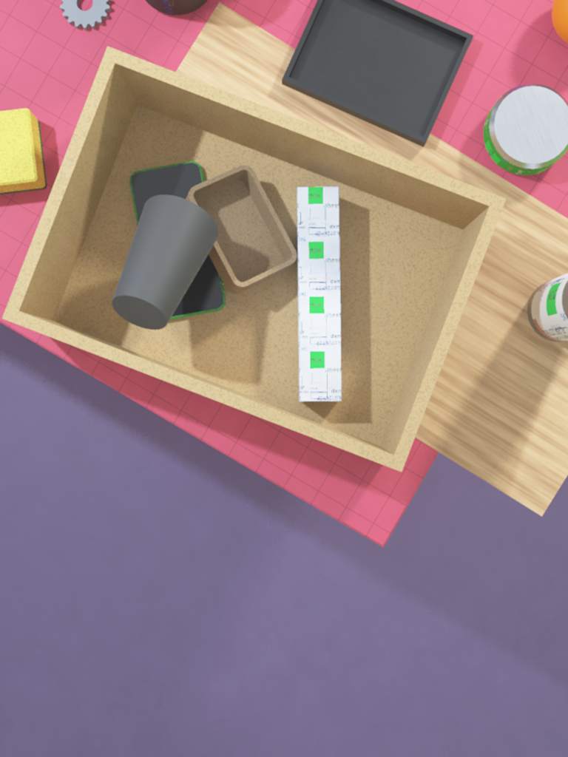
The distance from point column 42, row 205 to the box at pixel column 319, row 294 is 30.2 cm.
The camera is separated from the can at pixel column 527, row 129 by 86.7 cm.
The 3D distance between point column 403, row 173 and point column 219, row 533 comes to 101.0 cm.
